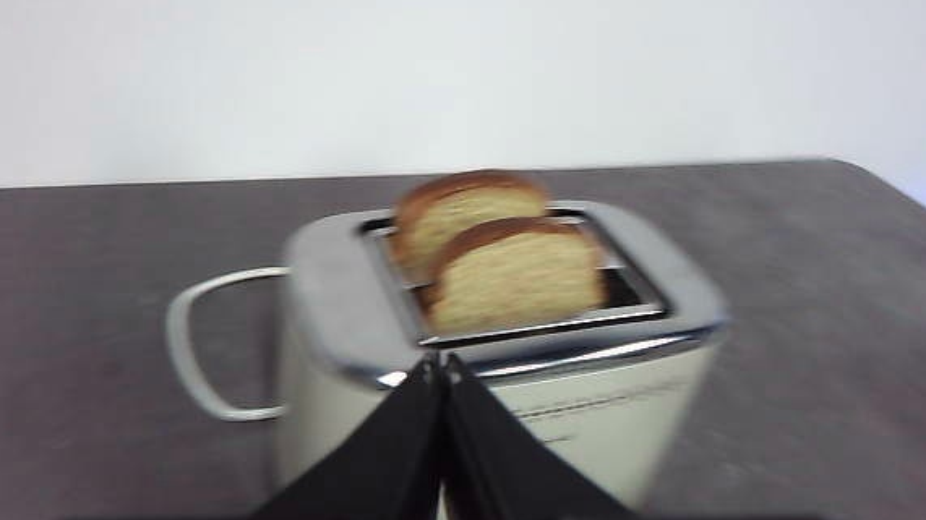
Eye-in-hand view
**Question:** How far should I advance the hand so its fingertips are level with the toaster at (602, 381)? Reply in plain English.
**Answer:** About 22.3 cm.

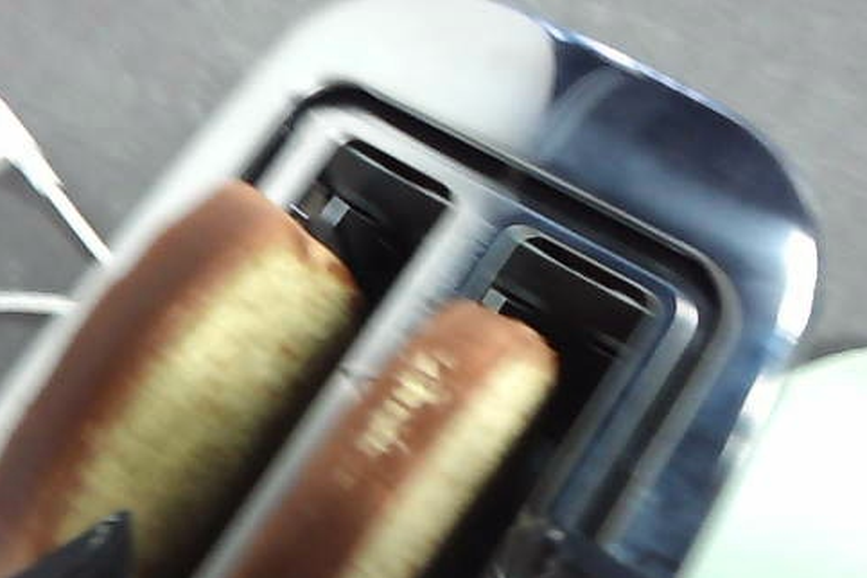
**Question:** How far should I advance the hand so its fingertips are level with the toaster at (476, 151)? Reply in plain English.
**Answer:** About 10.0 cm.

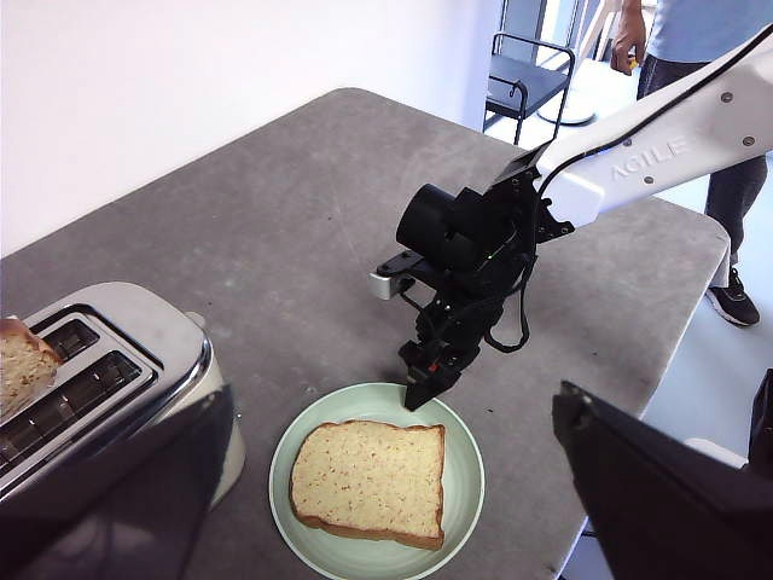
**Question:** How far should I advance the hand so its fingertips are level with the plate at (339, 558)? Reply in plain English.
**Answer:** About 25.1 cm.

